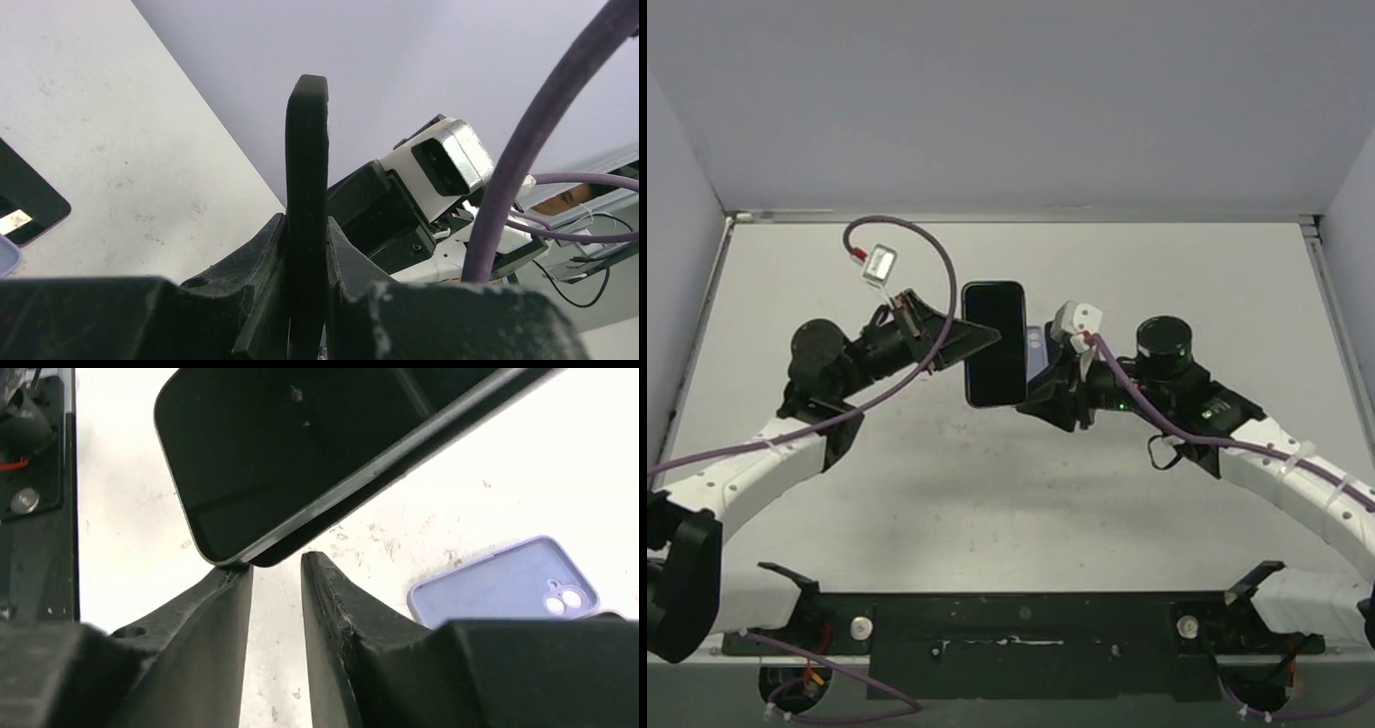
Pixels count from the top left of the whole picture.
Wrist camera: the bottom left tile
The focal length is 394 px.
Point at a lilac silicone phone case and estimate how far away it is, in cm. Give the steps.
Location: (504, 581)
Endpoints: (412, 587), (582, 575)
Span in pixels = sqrt((582 - 412)^2 + (587 - 575)^2) = 170 px
Real span: about 15.4 cm
Distance from the camera = focal length * real span / span in pixels = 394 * 15.4 / 170 = 35.7 cm
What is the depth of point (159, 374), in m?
0.504
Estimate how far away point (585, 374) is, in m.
0.454
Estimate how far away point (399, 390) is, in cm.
8.6
